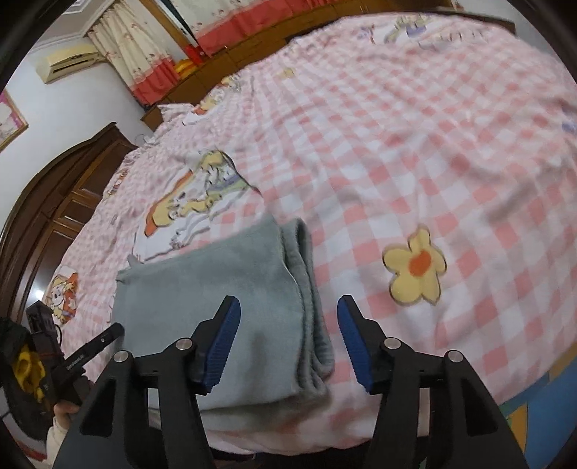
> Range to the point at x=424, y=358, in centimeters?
Its depth is about 6.2 centimeters.
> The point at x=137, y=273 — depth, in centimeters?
Depth: 25.1 centimeters.
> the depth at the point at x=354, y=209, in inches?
It's 6.4 inches away.
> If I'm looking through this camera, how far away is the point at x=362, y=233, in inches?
Roughly 5.8 inches.
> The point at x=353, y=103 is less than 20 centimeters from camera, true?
No
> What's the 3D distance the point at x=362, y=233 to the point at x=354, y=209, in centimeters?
Around 2.2 centimeters.
